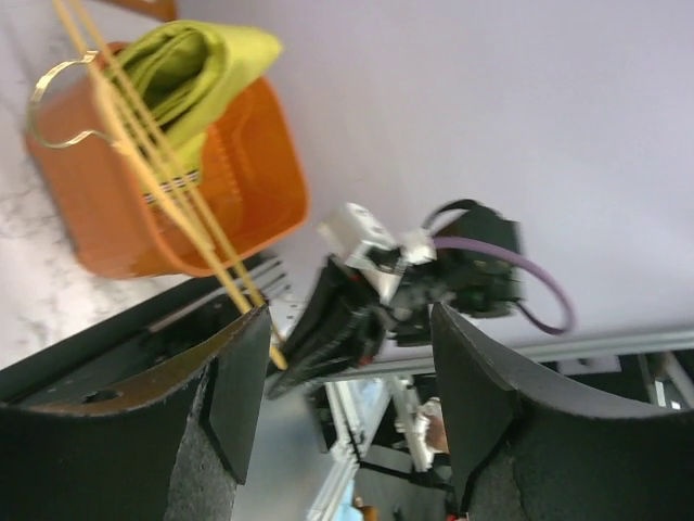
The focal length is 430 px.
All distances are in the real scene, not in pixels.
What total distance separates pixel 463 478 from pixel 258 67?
572 mm

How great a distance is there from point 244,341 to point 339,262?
0.752ft

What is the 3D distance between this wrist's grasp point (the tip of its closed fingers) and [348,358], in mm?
235

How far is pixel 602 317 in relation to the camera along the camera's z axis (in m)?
0.77

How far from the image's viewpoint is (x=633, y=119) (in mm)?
662

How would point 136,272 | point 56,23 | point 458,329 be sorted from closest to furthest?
point 458,329
point 136,272
point 56,23

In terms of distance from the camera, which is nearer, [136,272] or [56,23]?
[136,272]

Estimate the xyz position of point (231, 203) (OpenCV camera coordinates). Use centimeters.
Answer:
(-23.3, -11.2, 81.0)

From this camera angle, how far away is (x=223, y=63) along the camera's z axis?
43.1 cm

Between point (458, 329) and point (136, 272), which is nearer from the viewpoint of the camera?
point (458, 329)

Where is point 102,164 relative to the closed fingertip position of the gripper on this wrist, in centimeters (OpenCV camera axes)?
(-26.3, -12.1, 29.4)

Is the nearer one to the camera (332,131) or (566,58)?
(566,58)

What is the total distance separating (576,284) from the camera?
0.76 metres

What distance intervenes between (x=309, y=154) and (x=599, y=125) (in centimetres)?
51.9

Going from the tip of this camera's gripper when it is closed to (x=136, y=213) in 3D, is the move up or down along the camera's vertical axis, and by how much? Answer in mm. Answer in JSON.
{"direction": "up", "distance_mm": 70}

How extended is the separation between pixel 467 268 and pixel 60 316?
479 millimetres

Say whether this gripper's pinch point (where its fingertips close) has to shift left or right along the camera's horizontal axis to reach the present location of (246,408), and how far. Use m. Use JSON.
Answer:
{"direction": "left", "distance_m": 0.028}

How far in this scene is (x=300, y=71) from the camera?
816 mm

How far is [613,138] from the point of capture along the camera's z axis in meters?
0.68

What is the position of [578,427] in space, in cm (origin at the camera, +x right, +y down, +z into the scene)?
(2.8, 2.0, 5.2)

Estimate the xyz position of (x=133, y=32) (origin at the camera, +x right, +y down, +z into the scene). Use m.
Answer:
(-0.364, -0.381, 0.696)

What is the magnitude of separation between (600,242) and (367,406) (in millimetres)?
765

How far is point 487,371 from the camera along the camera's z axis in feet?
0.29

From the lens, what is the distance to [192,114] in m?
0.48

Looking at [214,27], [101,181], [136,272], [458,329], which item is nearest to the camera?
[458,329]

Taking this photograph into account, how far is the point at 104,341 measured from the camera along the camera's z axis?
1.813 feet

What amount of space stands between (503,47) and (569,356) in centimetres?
56.2
